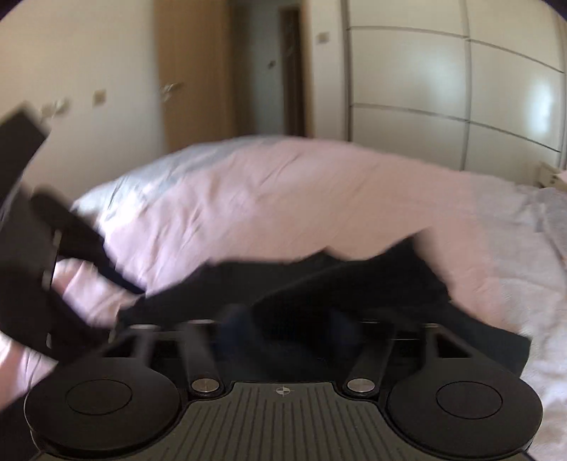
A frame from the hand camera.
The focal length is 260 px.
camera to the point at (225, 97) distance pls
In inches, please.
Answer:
81.1
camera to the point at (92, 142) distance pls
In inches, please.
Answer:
45.1
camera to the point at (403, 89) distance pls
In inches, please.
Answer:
59.4
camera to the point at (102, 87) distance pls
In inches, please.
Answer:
43.4
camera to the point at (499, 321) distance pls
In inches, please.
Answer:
7.6
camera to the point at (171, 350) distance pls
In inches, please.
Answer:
2.9
